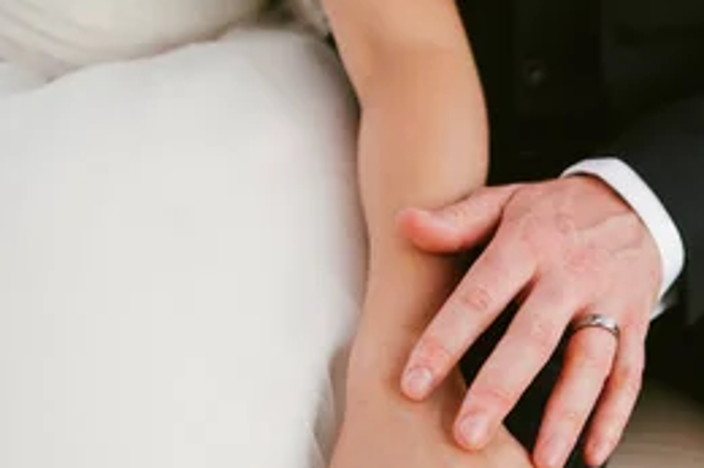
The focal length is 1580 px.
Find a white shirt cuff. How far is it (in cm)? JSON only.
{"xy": [645, 215], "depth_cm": 71.4}
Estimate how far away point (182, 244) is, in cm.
66.7
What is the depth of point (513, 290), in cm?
65.6
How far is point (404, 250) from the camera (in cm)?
67.8
